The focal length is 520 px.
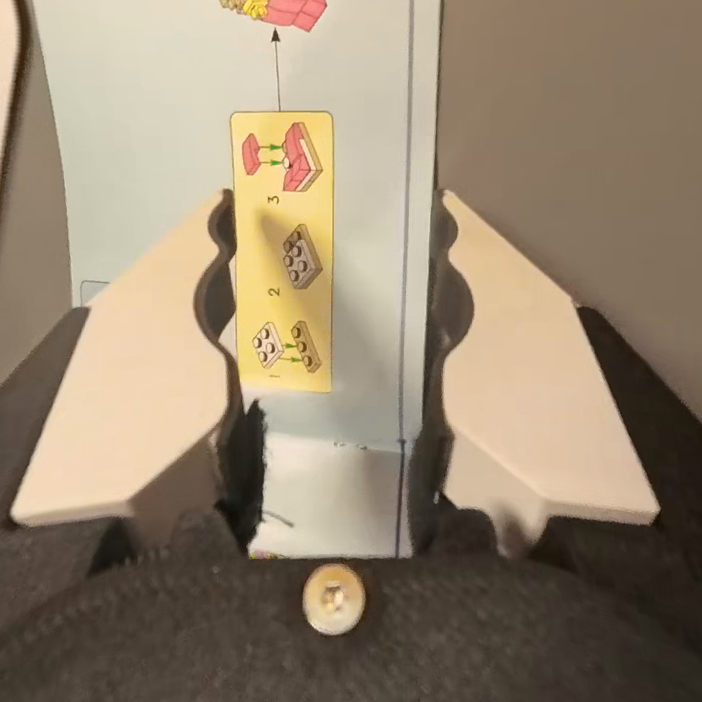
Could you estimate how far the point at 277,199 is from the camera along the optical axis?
0.511 feet

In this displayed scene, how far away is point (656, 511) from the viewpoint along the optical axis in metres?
0.07

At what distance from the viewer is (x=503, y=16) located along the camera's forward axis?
12.0 cm

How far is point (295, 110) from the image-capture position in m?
0.14

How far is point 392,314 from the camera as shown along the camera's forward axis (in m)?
0.17

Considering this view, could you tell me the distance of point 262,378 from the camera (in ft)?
0.61

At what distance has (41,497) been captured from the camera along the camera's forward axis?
67 mm

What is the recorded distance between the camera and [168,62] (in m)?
0.14

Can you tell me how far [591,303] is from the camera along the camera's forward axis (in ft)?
0.51
